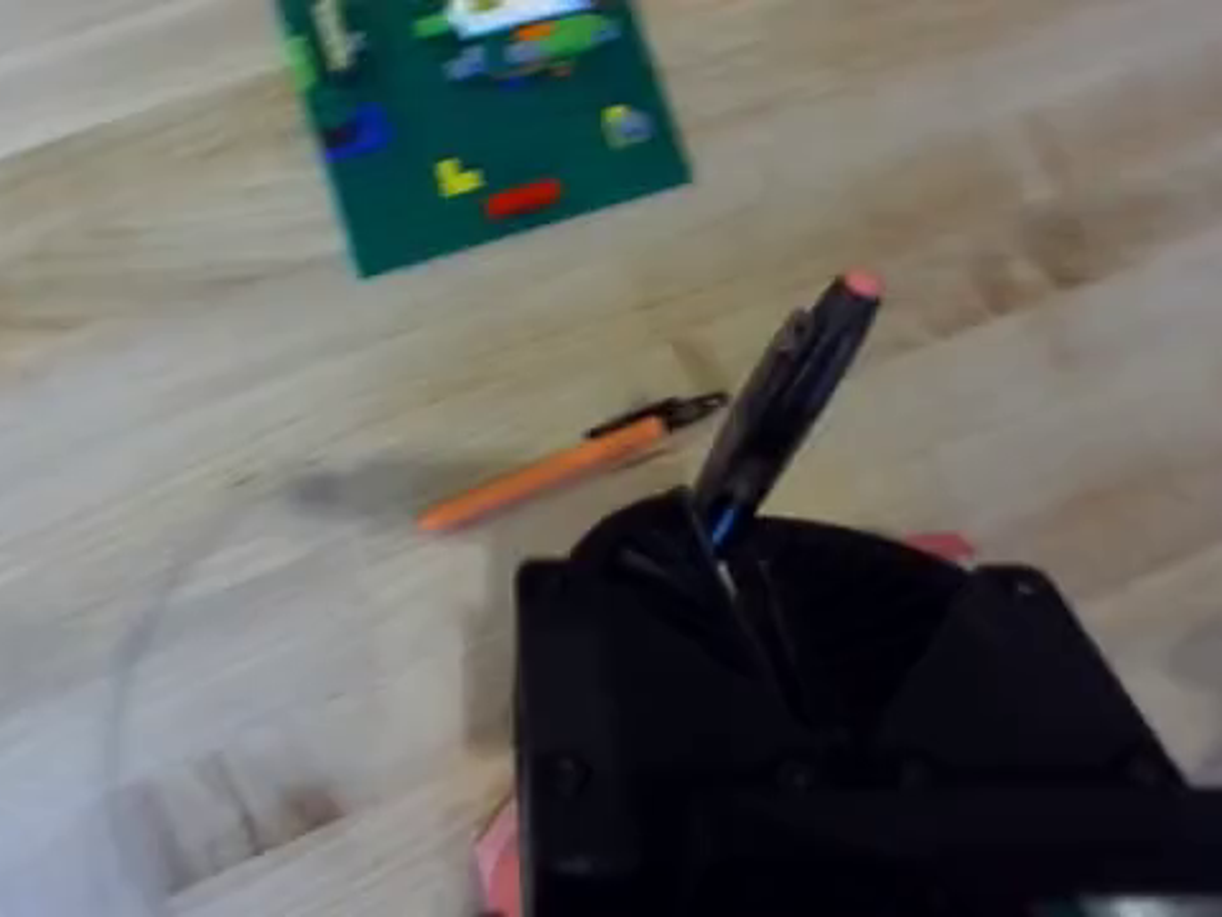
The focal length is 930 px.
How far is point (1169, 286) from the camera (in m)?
0.45
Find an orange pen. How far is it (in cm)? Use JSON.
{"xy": [642, 429], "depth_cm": 40.6}
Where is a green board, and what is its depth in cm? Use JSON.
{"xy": [518, 126], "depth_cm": 42.7}
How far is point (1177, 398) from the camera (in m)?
0.44
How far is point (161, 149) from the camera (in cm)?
41.7
